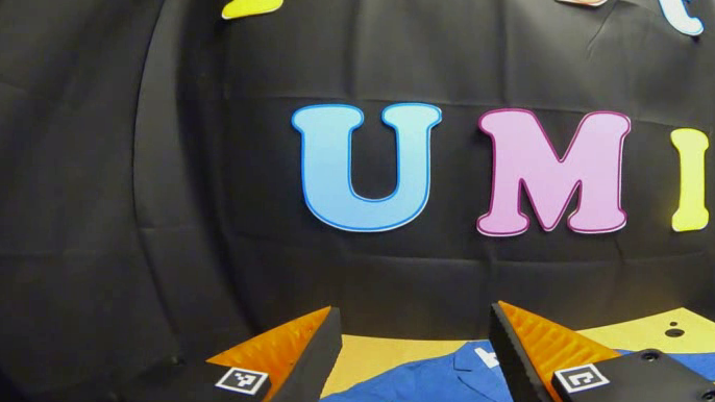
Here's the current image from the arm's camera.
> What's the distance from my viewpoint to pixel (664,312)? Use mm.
around 602 mm
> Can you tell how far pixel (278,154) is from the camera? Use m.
around 0.742 m
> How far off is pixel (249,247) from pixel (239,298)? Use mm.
around 200 mm
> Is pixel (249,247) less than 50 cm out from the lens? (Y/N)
N
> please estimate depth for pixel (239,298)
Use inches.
around 33.8 in
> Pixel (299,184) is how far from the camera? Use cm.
around 74.2 cm
